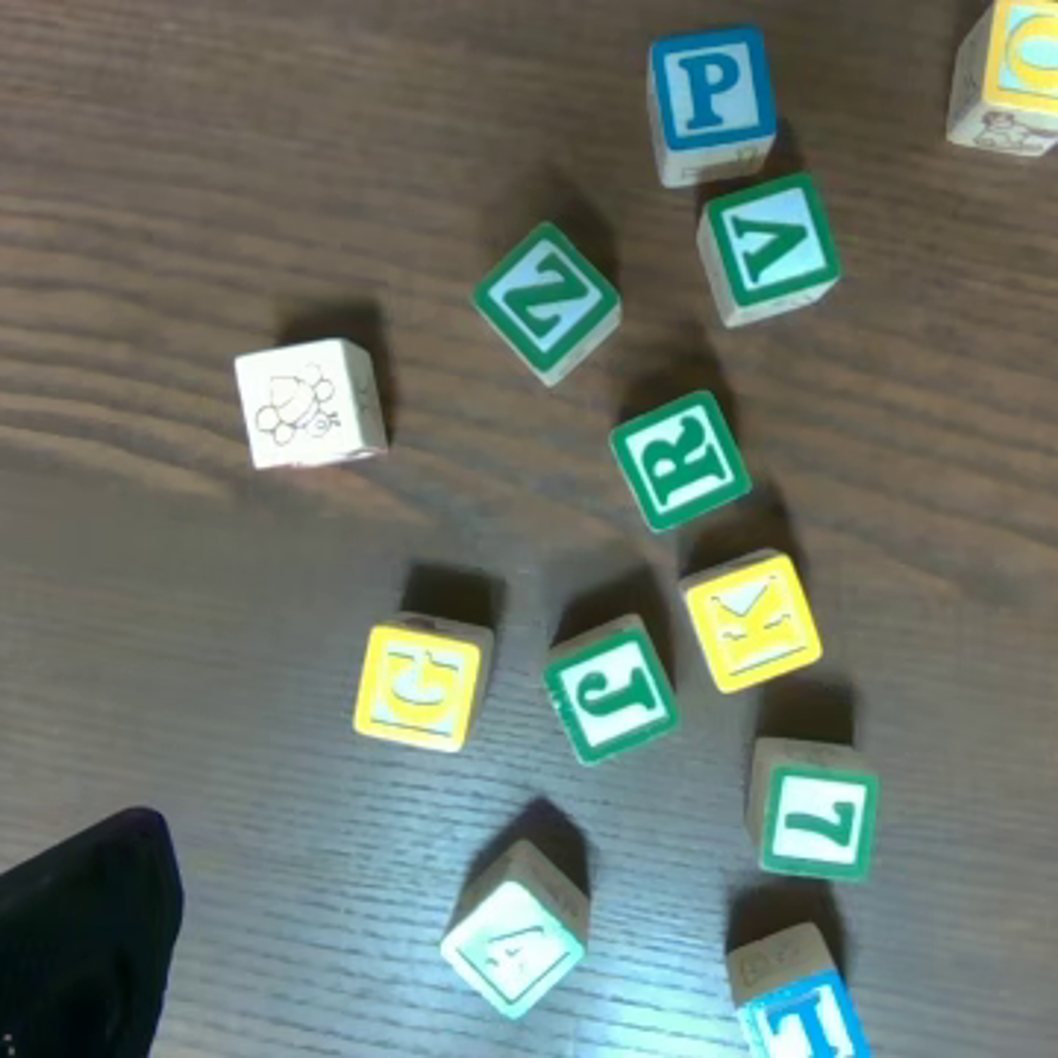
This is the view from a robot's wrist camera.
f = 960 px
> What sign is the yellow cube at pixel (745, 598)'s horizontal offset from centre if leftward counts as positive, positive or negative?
negative
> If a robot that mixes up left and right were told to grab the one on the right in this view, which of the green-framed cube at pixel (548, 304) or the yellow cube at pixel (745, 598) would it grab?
the green-framed cube
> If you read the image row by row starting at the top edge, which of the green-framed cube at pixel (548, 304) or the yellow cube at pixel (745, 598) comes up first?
the green-framed cube
